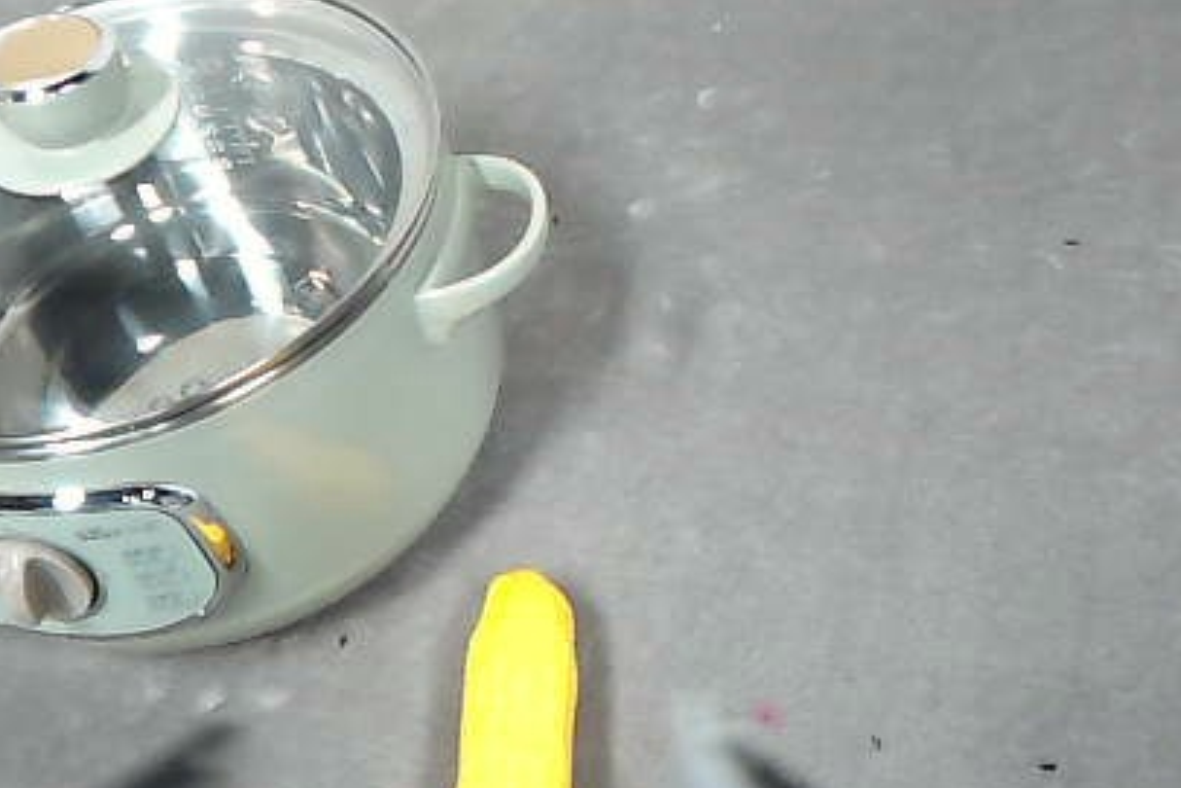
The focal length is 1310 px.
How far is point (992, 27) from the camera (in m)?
0.641
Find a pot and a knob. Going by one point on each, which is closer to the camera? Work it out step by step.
Pot: at (141, 299), depth ≈ 57.3 cm
Knob: at (42, 582), depth ≈ 42.0 cm
Comparison: 42.0 < 57.3
Closer to the camera: knob
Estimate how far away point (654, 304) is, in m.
0.571
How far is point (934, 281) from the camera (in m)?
0.552
